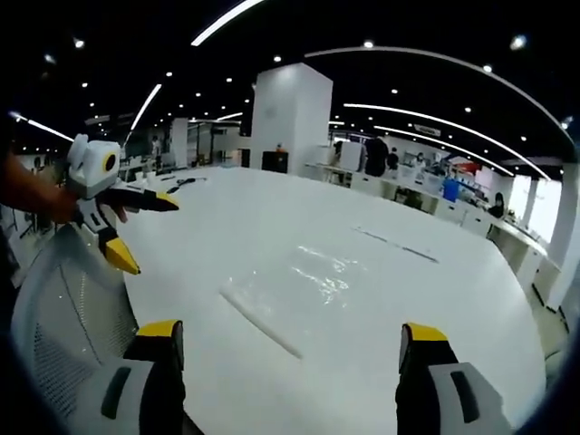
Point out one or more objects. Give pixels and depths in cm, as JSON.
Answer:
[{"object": "bag", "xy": [304, 285], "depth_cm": 32.2}]

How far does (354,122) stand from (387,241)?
6.404 metres

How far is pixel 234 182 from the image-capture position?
3.438 ft

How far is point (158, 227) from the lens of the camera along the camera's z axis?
1.520 ft

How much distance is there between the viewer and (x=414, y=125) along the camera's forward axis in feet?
14.702

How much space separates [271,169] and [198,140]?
3950 millimetres

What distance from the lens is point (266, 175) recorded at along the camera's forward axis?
1.343 m

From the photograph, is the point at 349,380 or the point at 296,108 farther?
the point at 296,108

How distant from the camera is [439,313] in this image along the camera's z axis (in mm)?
253

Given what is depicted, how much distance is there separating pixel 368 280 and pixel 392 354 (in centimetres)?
16.9

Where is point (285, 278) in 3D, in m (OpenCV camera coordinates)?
(-0.011, 0.082, 0.337)

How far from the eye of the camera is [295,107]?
2483mm

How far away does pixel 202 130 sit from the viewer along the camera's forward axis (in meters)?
5.047

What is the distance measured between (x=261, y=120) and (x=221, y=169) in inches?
75.77

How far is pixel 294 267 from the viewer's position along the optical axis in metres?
0.369

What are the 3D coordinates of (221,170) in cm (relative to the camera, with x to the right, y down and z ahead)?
(-58.8, -52.5, 147.7)

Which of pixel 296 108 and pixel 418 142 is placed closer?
pixel 296 108

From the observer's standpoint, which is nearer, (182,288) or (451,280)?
(182,288)
